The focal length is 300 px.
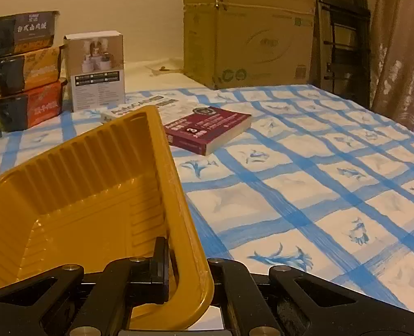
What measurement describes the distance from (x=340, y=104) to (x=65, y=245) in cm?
87.7

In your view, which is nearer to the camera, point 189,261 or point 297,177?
point 189,261

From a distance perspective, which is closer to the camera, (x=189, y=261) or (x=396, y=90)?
(x=189, y=261)

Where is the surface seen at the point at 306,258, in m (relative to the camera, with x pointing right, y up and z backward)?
(0.102, -0.091, -0.289)

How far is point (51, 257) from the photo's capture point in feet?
0.739

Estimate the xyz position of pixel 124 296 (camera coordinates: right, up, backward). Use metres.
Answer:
(-0.021, -0.034, -0.073)

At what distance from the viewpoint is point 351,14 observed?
1469 mm

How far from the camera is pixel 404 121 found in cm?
150.9

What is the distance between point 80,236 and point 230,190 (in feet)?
0.693

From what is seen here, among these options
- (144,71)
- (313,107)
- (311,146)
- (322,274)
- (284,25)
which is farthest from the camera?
(144,71)

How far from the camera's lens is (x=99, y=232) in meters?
0.238

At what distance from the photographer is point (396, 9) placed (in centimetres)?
130.9

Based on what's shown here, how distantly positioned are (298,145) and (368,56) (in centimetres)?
150.0

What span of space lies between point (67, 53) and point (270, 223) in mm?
561

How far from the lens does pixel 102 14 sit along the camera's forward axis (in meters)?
1.092

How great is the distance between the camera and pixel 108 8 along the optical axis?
1.090 m

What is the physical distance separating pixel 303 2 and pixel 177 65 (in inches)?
22.50

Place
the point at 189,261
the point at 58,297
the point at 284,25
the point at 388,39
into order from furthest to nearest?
1. the point at 388,39
2. the point at 284,25
3. the point at 189,261
4. the point at 58,297

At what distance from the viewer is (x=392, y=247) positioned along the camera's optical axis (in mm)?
305

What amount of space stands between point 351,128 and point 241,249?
0.525 m

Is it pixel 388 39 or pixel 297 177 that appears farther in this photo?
pixel 388 39

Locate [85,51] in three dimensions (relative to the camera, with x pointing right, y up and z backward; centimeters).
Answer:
(-26.9, 26.7, -61.7)

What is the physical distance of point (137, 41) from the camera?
120.6 centimetres
